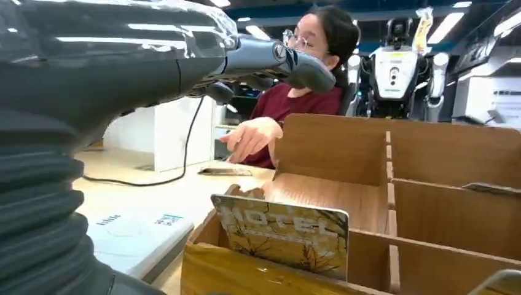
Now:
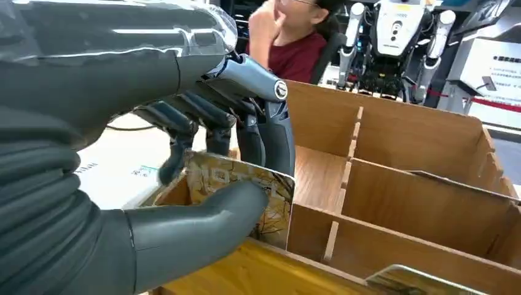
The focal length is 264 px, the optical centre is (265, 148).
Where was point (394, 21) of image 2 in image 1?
[391, 68]
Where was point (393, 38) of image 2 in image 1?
[393, 83]
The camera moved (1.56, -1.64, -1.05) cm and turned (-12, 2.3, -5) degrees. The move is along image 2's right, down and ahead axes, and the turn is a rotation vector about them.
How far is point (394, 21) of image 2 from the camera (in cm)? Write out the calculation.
Same point in image 1: (391, 68)
Lens distortion: small
Without the rotation = (391, 68) rotated by (12, -2.3, 5) degrees = (398, 17)
Parallax in x = 398 - 394 = 4 px, too small to triangulate
Estimated depth: about 168.3 cm
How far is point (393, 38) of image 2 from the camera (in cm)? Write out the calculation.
Same point in image 1: (393, 83)
Lens distortion: small
Without the rotation = (393, 83) rotated by (12, -2.3, 5) degrees = (397, 34)
Parallax in x = 397 - 393 = 4 px, too small to triangulate
Estimated depth: about 171.0 cm
